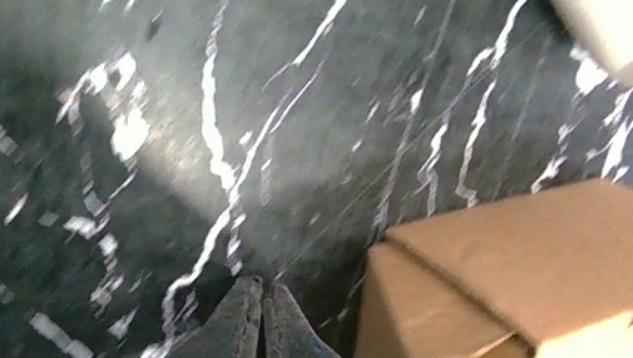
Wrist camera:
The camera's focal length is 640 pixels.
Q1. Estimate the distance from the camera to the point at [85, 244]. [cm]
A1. approx. 12.1 centimeters

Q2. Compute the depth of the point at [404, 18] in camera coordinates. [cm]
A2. approx. 14.3 centimeters

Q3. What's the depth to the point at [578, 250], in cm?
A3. approx. 16.5 centimeters

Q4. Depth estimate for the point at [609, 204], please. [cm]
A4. approx. 19.2 centimeters

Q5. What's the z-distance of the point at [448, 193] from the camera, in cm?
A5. approx. 17.4 centimeters

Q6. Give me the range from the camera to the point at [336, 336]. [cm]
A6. approx. 17.3 centimeters

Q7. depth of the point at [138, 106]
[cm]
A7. approx. 11.6 centimeters

